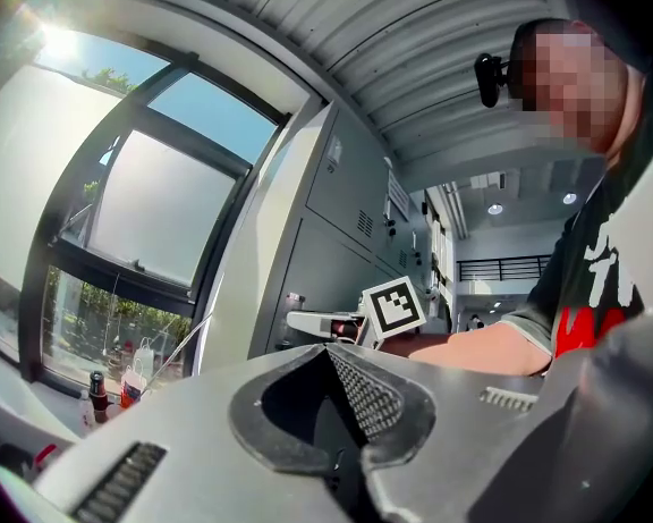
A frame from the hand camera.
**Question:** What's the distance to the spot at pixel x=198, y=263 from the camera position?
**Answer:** It's roughly 78.6cm from the lens.

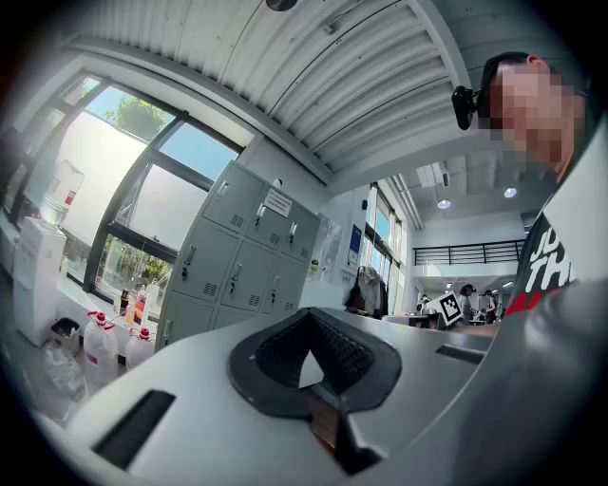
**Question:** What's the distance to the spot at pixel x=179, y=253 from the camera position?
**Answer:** It's roughly 64.7cm from the lens.

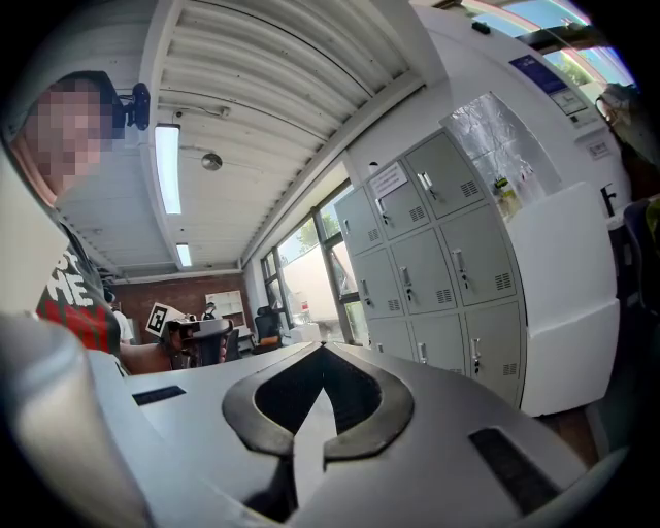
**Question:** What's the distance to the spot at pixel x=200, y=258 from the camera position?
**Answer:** It's roughly 352.2cm from the lens.

